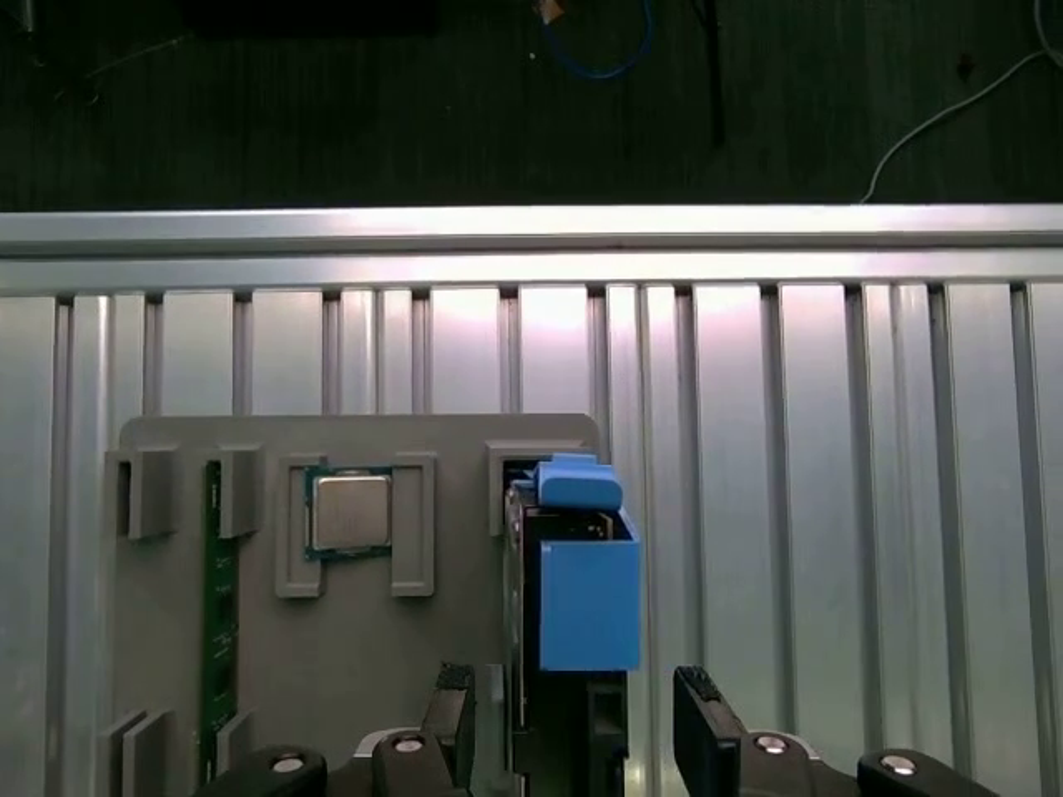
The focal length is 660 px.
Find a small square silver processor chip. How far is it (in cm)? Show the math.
Location: (352, 498)
Opposite edges: (311, 512), (389, 512)
Apparent size = 389 - 311 = 78 px
Physical size ≈ 3.1 cm
Distance = focal length · physical size / apparent size = 660 · 3.1 / 78 = 26.2 cm
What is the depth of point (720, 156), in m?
1.131
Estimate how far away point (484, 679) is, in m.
0.274
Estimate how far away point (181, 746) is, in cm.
26.7
